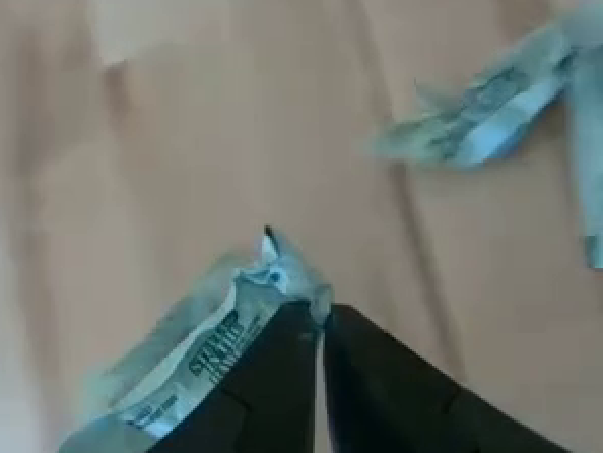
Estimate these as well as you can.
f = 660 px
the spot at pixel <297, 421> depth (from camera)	6.7 cm
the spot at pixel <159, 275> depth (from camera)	18.9 cm
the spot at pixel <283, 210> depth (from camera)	17.6 cm
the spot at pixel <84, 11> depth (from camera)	21.7 cm
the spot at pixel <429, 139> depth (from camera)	15.9 cm
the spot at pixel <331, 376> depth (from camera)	9.3 cm
